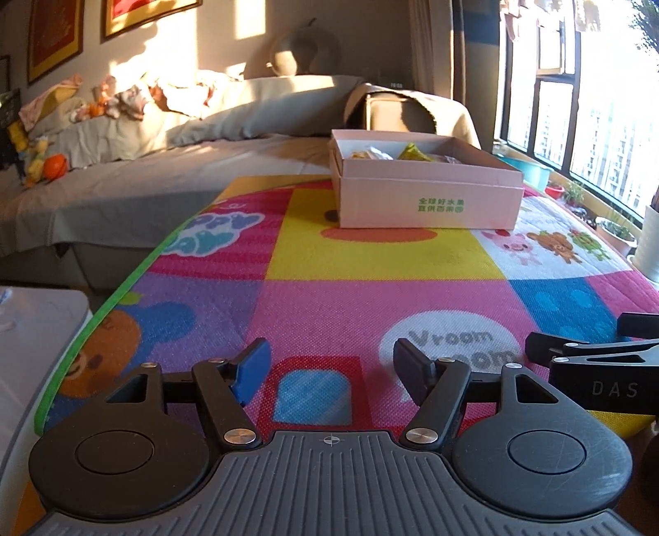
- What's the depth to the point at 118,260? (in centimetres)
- Approx. 87 centimetres.
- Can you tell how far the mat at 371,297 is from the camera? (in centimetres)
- Approx. 20 centimetres.
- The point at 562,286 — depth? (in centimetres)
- Approx. 21 centimetres.
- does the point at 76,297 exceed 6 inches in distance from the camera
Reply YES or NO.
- YES.
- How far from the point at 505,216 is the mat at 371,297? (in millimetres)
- Approx. 195 millimetres.
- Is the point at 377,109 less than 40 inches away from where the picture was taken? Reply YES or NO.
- YES.
